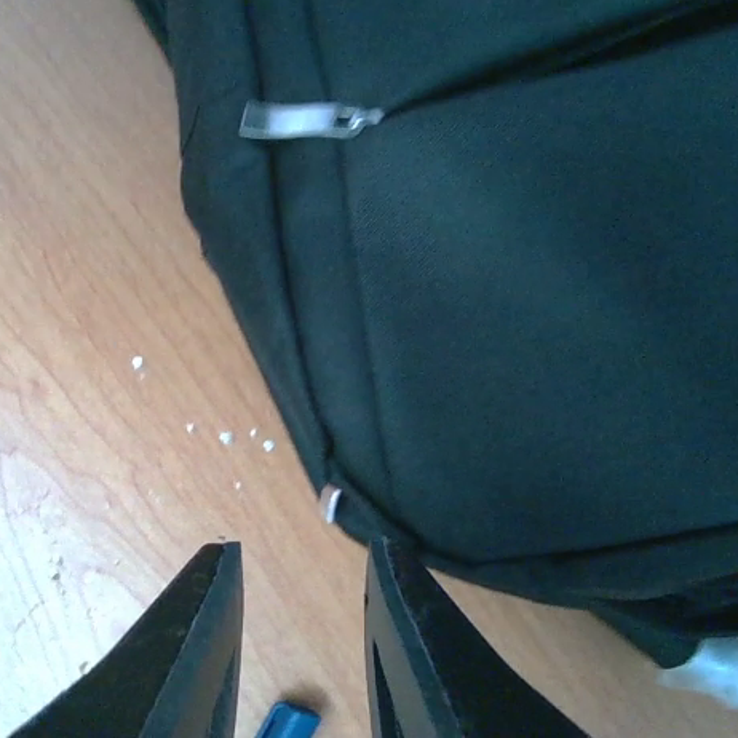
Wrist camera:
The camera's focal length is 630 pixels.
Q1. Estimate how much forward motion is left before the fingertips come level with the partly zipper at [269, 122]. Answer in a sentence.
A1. Along the tool axis, the partly zipper at [269, 122] sits beyond the tool tip by 0.097m.

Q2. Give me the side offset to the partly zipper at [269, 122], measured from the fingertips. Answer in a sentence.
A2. Taken left-right from the claw, the partly zipper at [269, 122] is located 0.010m to the left.

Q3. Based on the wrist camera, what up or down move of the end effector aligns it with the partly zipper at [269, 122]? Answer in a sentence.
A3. Viewed through the wrist-mounted camera, the partly zipper at [269, 122] is displaced vertically from the gripper's boresight by 0.056m up.

